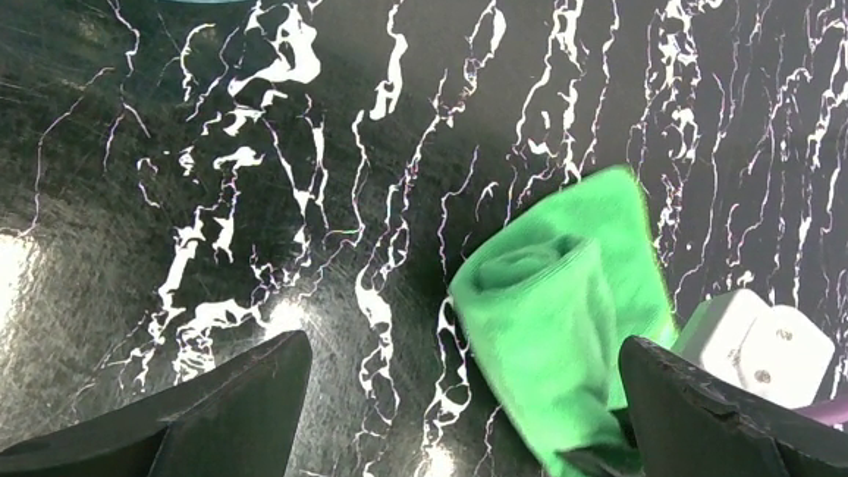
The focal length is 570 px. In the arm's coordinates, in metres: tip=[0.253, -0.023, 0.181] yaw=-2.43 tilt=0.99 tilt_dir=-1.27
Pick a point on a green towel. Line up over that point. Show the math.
Green towel: at (550, 323)
Going straight down, the gripper lands at: (294, 306)
Offset right in the picture ~ 0.120 m
Offset up in the picture ~ -0.008 m
Picture right, in the arm's axes = (cos(yaw), sin(yaw)) = (cos(-2.43), sin(-2.43)) = (-0.757, -0.653)
Picture up, in the arm's axes = (-sin(yaw), cos(yaw)) = (0.653, -0.757)
Move = offset right * picture right + offset up * picture up = 0.120 * (-0.757, -0.653) + (-0.008) * (0.653, -0.757) = (-0.096, -0.072) m
Target = tip + move = (0.253, -0.023) + (-0.096, -0.072) = (0.157, -0.095) m
Distance to move = sqrt((-0.096)**2 + (-0.072)**2) = 0.120 m
Lined up before moving (within 0.02 m)? 0.120 >= 0.02, so no
